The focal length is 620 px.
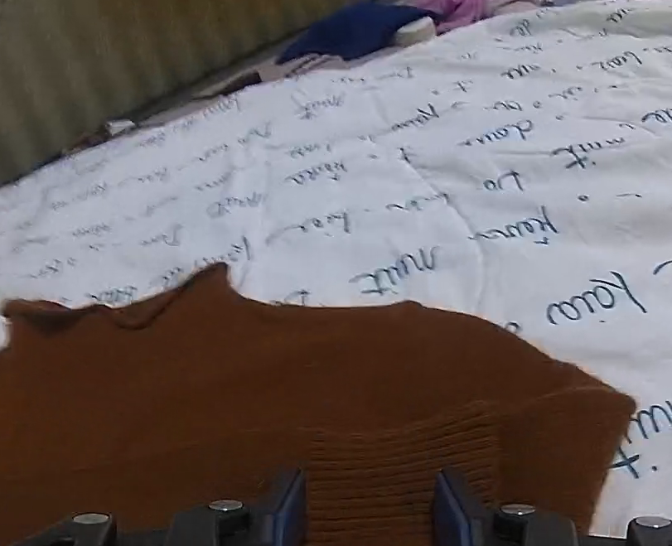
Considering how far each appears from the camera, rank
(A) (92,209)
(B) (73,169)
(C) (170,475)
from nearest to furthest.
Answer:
(C) (170,475) → (A) (92,209) → (B) (73,169)

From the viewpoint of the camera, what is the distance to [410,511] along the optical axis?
15.7cm

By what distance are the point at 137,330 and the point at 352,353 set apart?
135mm

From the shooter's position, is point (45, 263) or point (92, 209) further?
point (92, 209)

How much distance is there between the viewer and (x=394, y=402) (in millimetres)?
209

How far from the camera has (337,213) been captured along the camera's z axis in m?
0.36

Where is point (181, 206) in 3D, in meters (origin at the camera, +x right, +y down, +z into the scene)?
(-0.117, -0.051, 0.456)

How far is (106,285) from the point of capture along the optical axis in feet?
1.26

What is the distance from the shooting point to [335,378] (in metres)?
0.23

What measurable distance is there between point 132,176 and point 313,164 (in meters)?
0.22

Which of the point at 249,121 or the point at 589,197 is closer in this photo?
the point at 589,197

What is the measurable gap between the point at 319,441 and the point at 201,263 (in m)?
0.19

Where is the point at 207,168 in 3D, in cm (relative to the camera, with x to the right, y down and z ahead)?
(-10.8, -8.9, 50.7)

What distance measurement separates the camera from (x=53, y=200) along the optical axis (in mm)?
569

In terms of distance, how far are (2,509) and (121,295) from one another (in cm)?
16.8

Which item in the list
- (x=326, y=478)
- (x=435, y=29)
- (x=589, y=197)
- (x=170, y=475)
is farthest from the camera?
(x=435, y=29)

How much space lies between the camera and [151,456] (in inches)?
8.62

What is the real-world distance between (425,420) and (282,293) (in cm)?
13.1

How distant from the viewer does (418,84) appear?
0.50 m

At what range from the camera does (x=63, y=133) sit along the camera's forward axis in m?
1.07

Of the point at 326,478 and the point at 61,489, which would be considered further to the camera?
the point at 61,489

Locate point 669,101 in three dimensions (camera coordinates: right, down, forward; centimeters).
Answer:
(22.3, -12.2, 36.5)

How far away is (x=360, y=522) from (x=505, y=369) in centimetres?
7.6
